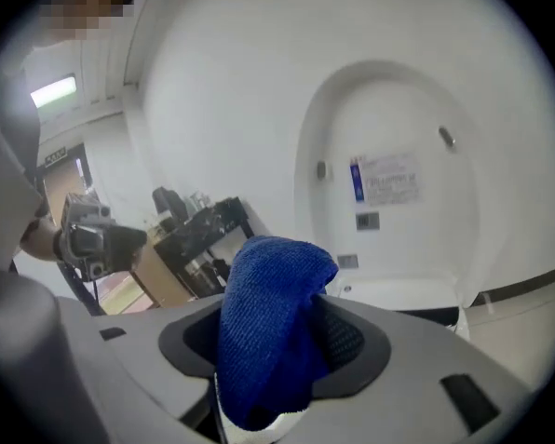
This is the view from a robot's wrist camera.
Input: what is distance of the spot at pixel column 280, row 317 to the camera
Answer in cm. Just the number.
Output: 6.6
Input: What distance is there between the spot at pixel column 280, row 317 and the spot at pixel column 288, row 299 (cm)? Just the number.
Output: 1.1
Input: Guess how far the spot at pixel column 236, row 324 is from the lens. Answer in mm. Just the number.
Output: 64
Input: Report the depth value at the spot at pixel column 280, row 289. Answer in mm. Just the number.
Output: 73
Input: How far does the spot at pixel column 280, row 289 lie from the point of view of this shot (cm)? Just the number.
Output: 7.3
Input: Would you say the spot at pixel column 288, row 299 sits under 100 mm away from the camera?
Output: Yes.
